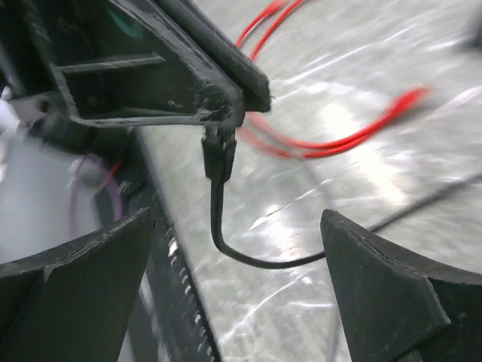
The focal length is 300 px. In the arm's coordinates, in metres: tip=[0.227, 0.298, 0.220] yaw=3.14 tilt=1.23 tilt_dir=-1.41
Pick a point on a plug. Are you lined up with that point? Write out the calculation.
Plug: at (218, 154)
Spot straight below the gripper: (325, 249)
Gap right in the image ≈ 0.006 m, ignoring height (the point only appears left of the landing spot because of the viewpoint)
Gap up in the image ≈ 0.022 m
Image right, in the arm's axes = (cos(yaw), sin(yaw)) = (cos(3.14), sin(3.14)) = (-1.000, 0.002)
Image up, in the arm's axes = (-sin(yaw), cos(yaw)) = (-0.002, -1.000)
Move = gap right × image right + gap up × image up = 0.006 × (-1.000, 0.002) + 0.022 × (-0.002, -1.000) = (-0.006, -0.022) m
Target = tip + move = (0.227, 0.298) + (-0.006, -0.022) = (0.221, 0.276) m
Distance to move = √((-0.006)² + (-0.022)²) = 0.023 m
Lined up (within 0.02 m)? 0.023 ≥ 0.02, so no
